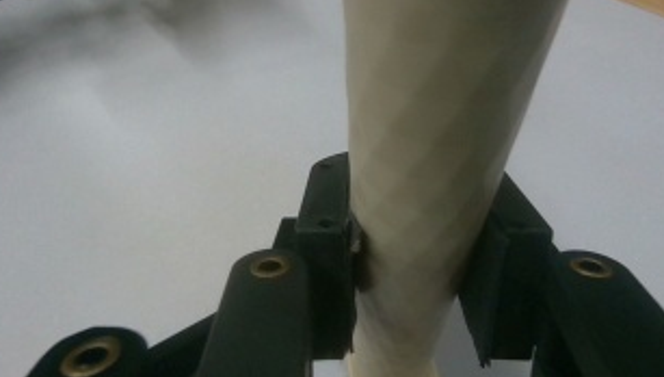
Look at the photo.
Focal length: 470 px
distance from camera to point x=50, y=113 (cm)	38.4
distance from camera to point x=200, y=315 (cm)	25.8
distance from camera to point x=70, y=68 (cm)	41.8
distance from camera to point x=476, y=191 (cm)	6.9
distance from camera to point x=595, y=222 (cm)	24.9
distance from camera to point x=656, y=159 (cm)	26.5
